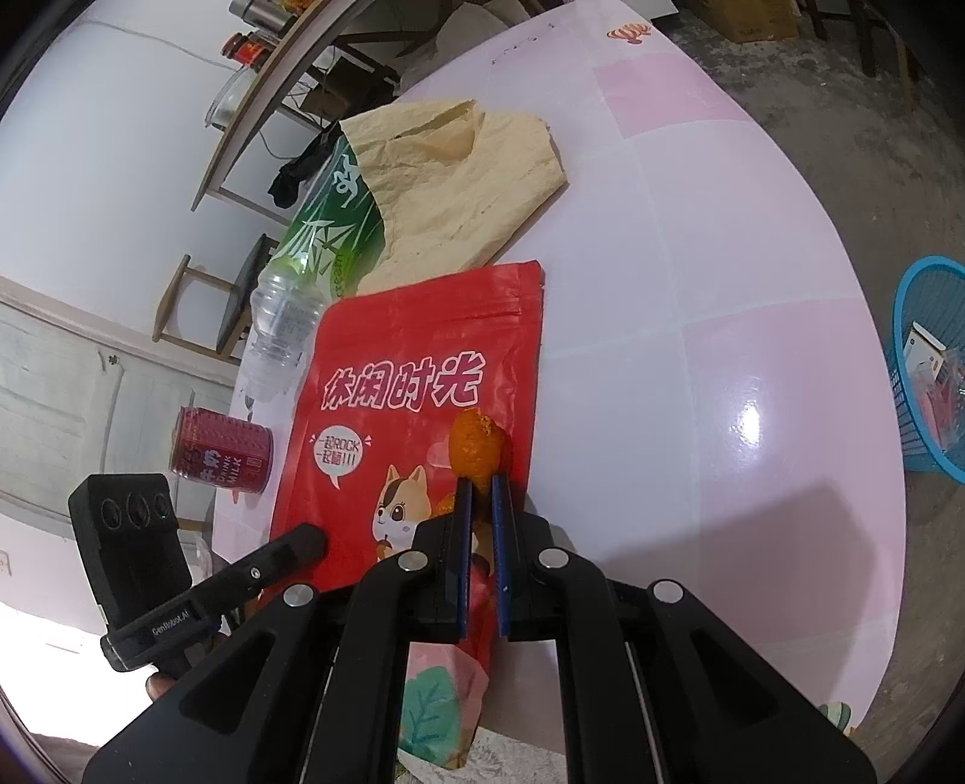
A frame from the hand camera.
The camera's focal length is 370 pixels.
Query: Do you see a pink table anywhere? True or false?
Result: True.
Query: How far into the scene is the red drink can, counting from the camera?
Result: 24.7 cm.
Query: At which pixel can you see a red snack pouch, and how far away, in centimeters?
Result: (x=421, y=374), 15.9 cm
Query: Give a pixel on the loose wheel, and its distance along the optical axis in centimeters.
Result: Not in frame.
